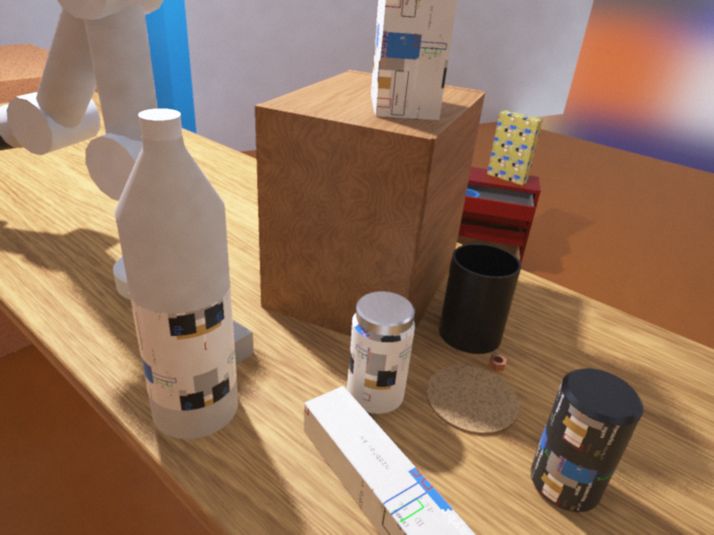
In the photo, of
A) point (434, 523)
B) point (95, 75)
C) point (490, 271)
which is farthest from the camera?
point (490, 271)

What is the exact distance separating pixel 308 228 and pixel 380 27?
236mm

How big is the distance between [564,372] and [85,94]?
2.326 feet

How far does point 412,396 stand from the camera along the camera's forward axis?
0.597 metres

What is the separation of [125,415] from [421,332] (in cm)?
36.7

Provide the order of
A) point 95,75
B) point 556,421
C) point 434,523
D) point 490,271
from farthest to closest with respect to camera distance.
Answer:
point 490,271 > point 95,75 > point 556,421 > point 434,523

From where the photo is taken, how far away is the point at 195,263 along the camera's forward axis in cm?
43.0

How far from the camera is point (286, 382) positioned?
1.975 feet

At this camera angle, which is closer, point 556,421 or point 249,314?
point 556,421

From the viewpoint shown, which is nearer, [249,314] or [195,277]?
[195,277]

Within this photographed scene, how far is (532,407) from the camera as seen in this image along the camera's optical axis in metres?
0.595

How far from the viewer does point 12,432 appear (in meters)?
1.564

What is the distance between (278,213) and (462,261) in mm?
244

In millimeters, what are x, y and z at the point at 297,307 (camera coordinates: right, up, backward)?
(-78, -52, -696)

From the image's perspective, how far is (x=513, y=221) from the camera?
2.386m

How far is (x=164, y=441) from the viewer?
520 mm

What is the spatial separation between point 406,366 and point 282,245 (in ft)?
0.732

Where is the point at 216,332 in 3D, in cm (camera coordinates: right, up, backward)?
(-12.8, -5.9, -47.9)

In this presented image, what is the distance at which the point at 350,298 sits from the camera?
25.71 inches

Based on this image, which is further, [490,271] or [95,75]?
[490,271]

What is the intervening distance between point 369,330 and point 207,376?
0.160 metres

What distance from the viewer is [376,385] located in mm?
543

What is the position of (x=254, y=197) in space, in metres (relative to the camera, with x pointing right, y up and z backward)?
(-0.200, 0.137, -1.031)
